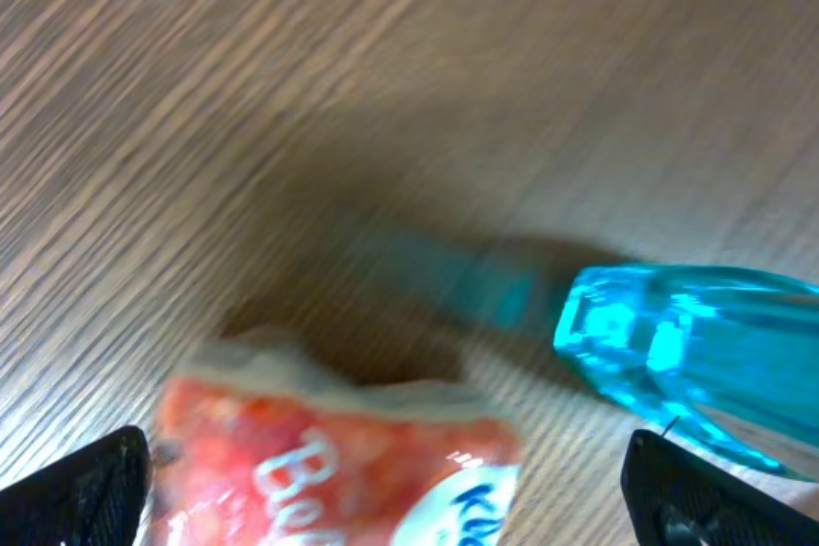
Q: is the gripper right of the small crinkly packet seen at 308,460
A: Yes.
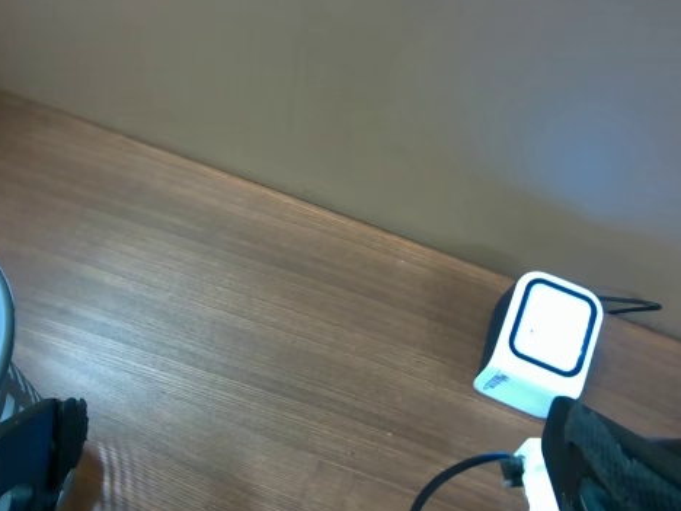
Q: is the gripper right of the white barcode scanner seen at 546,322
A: No.
